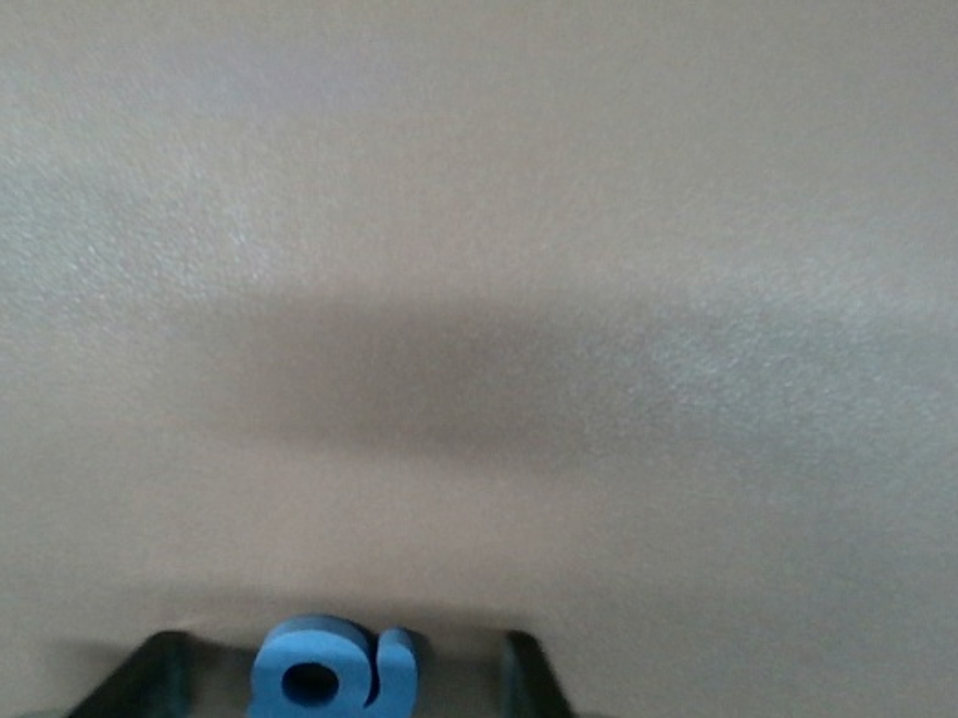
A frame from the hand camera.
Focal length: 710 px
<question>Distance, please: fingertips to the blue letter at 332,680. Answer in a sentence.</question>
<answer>The straight-line distance between the gripper tips and the blue letter at 332,680 is 0.7 inches.</answer>
